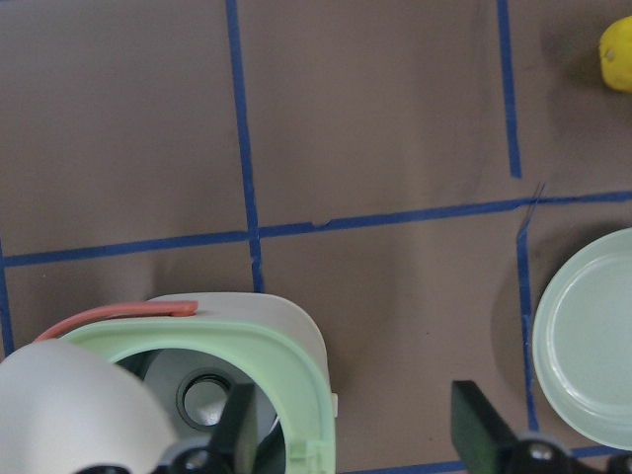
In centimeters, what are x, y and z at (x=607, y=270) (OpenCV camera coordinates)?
(25.8, 3.3, 41.0)

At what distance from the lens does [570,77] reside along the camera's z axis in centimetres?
41.3

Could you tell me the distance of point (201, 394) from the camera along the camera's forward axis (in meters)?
0.39

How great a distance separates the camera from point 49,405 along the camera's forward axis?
213mm

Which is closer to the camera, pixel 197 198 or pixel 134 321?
pixel 134 321

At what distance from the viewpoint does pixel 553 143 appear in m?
0.42

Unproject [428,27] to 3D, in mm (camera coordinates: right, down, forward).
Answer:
(96, -187, 411)

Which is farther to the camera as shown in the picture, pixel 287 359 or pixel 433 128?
pixel 433 128

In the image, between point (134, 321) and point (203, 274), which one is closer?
point (134, 321)

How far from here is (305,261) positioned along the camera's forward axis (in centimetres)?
42.3

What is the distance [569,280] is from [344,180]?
0.22m

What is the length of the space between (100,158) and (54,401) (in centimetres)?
26.5

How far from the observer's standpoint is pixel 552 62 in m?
0.41

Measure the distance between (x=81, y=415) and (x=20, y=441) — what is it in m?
0.03

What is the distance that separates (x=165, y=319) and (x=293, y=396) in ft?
0.29

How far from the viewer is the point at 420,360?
1.399 feet

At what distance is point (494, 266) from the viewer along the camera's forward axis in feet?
1.38

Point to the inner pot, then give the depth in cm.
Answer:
(203,392), 38.5 cm
